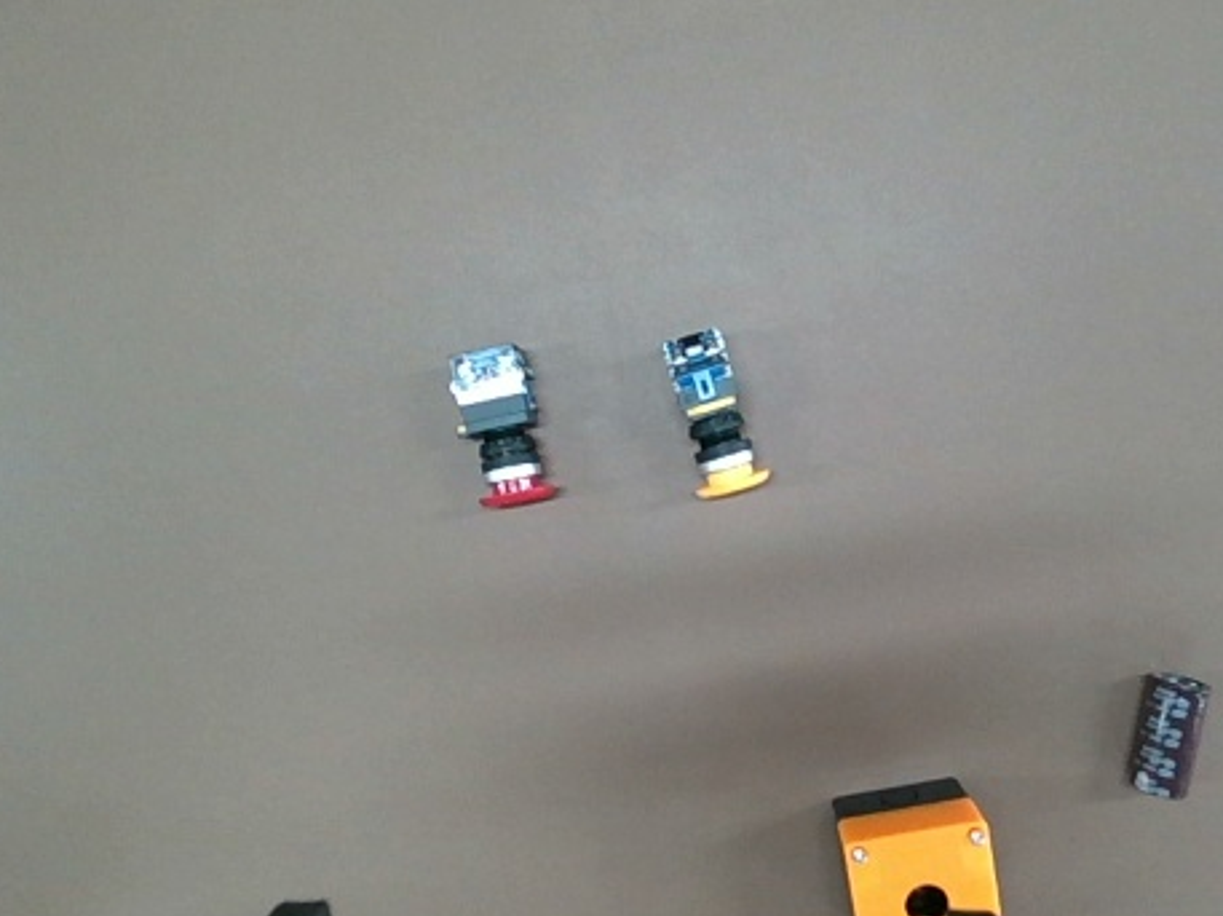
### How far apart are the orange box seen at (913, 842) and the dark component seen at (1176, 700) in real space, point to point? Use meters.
~0.159 meters.

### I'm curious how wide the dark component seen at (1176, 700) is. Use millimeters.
~32 millimeters.

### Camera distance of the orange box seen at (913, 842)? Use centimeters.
~51.5 centimeters.

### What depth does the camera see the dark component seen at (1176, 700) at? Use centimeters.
~54.0 centimeters.

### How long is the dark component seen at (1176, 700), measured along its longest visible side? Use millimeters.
~64 millimeters.

